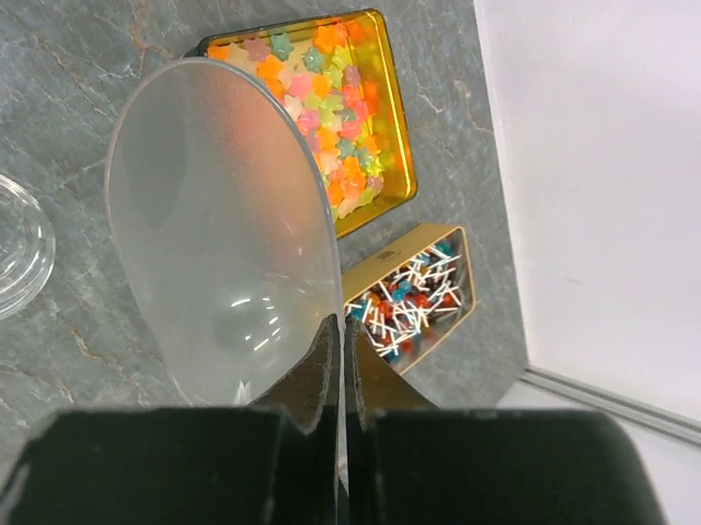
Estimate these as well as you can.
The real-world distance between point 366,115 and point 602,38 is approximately 0.277 m.
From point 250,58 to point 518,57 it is 0.359 m.
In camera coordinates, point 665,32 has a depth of 0.420 m.
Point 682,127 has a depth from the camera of 0.448 m.
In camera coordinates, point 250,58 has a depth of 0.331 m.
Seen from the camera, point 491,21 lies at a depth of 0.524 m.
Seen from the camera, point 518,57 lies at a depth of 0.525 m.
